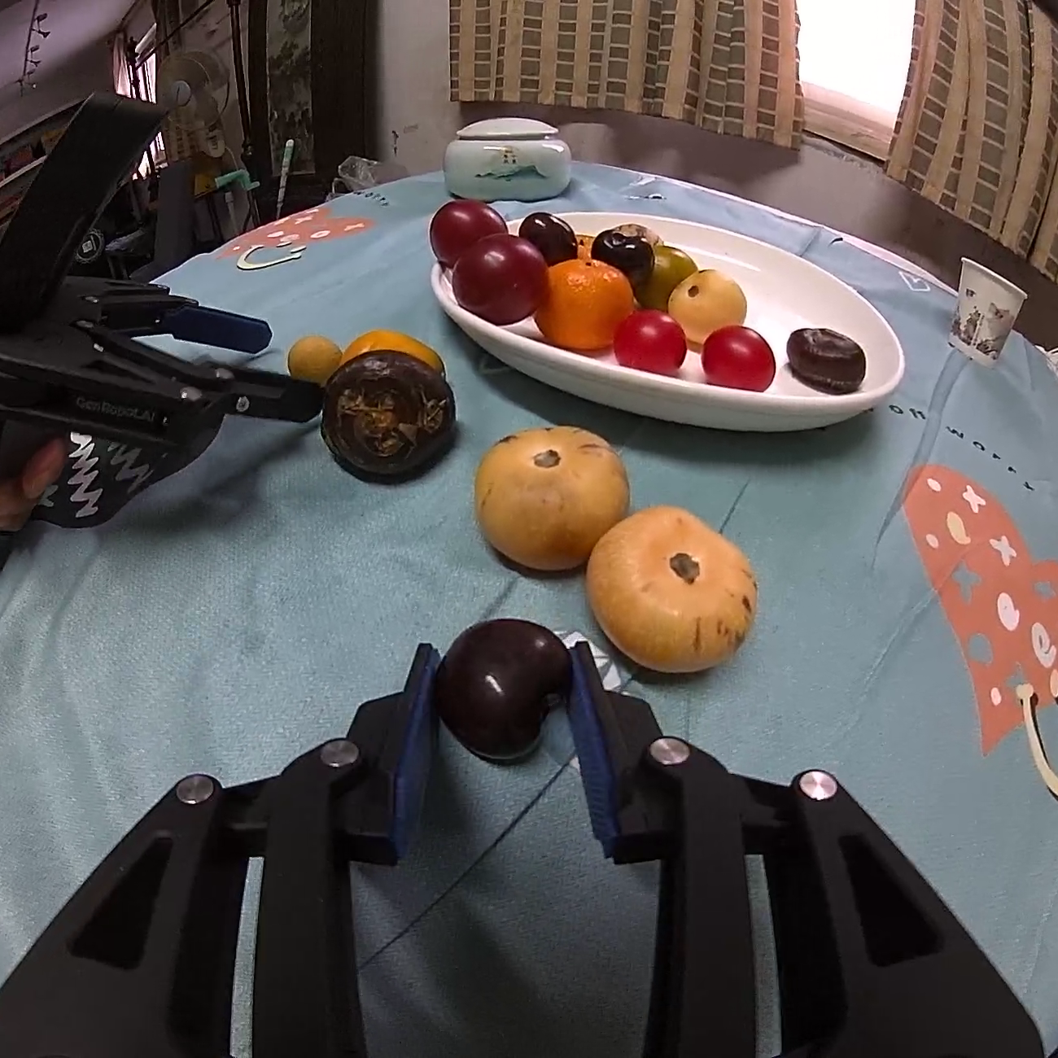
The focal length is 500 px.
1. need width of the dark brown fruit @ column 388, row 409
4.6 centimeters
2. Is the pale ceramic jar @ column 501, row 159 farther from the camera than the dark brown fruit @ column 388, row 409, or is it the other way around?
The pale ceramic jar
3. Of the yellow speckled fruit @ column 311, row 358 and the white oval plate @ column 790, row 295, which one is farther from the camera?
The white oval plate
